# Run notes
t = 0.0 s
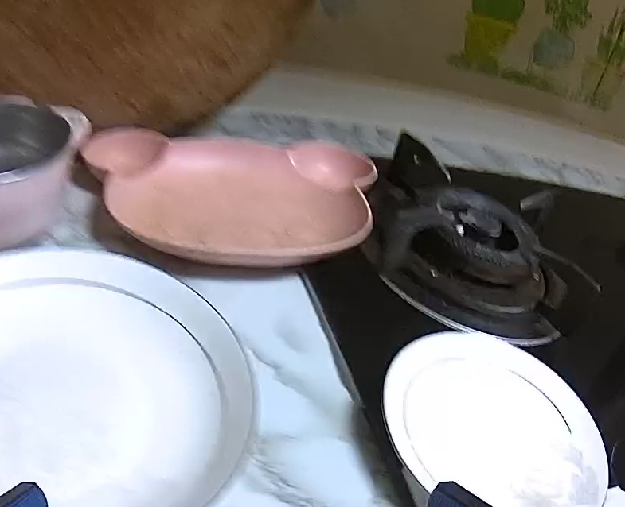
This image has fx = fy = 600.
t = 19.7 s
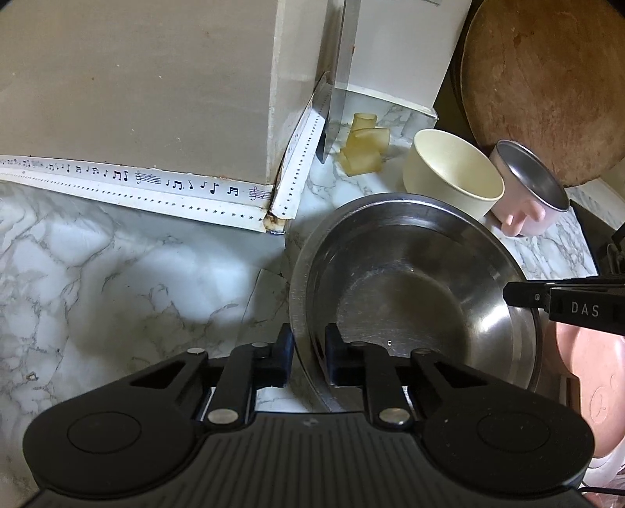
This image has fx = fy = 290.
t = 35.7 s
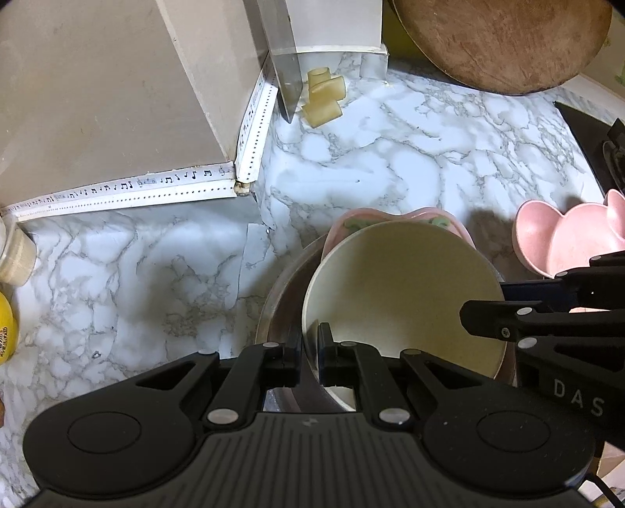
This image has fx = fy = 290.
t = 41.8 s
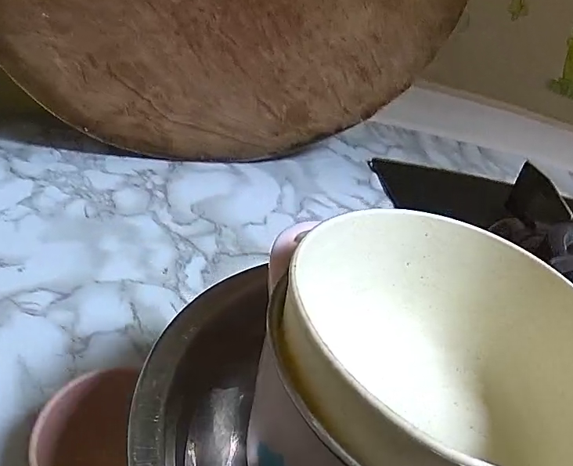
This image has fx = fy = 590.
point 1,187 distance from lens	15.8 in
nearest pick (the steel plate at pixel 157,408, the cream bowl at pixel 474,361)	The steel plate
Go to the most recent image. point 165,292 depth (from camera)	14.0 in
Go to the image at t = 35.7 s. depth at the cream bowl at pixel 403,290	6.6 in
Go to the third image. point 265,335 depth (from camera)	7.1 in
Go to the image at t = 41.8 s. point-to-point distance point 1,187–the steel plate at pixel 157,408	12.9 in
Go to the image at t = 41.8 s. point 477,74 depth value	25.3 in
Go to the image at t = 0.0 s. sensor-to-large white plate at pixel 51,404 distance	11.0 in
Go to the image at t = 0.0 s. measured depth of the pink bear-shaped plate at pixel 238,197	19.1 in
